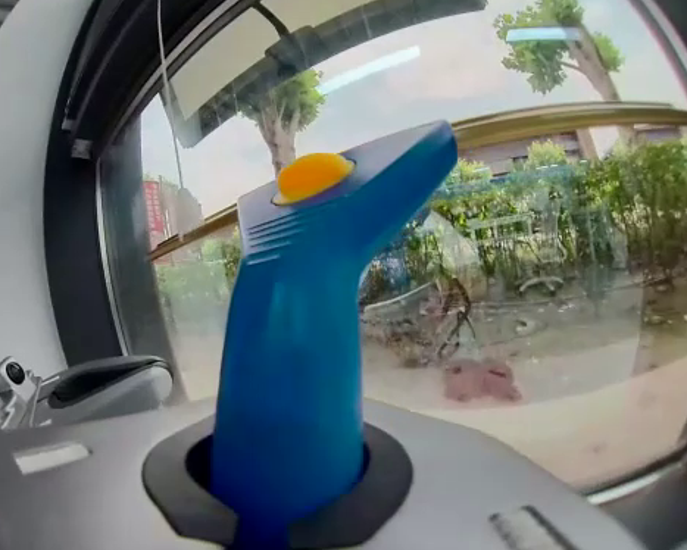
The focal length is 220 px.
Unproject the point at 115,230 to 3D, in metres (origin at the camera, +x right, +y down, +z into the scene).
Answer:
(-0.472, -0.101, 0.313)

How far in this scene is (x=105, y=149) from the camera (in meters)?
0.26

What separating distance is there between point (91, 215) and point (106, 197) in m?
0.05

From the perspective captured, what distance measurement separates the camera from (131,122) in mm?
239

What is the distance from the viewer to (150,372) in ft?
0.35

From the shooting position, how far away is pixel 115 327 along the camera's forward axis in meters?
0.31

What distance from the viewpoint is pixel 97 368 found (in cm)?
9.9

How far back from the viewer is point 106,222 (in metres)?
0.31

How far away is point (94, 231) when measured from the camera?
0.28 meters

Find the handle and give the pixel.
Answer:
(290, 393)

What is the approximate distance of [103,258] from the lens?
299 millimetres

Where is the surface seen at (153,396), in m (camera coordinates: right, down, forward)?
(-0.124, 0.084, 0.104)
